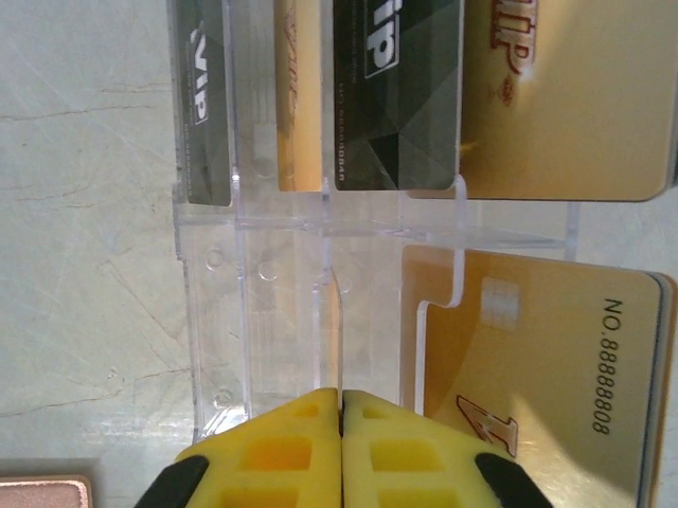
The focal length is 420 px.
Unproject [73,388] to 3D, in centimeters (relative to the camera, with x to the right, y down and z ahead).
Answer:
(-11.3, 5.8, 17.9)

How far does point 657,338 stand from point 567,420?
0.023 meters

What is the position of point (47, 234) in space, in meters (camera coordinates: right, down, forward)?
(-0.117, -0.009, 0.168)

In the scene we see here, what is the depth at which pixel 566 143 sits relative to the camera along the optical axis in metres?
0.071

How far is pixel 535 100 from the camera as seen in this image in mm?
75

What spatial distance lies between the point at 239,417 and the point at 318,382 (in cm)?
3.9

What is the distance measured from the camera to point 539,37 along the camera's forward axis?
73 mm

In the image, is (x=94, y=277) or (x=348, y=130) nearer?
(x=348, y=130)

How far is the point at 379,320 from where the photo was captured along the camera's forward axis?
0.181m

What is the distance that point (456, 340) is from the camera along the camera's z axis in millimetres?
98

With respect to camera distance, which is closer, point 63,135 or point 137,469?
point 63,135

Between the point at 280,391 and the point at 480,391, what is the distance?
4.36 inches

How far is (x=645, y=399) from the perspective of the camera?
68 millimetres

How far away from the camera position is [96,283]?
173mm

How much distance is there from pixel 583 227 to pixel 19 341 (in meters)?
0.247

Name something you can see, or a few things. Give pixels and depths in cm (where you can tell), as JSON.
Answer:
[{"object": "credit cards", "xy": [397, 95], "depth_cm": 9.2}, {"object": "clear stand", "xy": [265, 318]}]

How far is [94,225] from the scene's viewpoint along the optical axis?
0.554 ft

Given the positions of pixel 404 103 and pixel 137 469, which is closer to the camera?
pixel 404 103
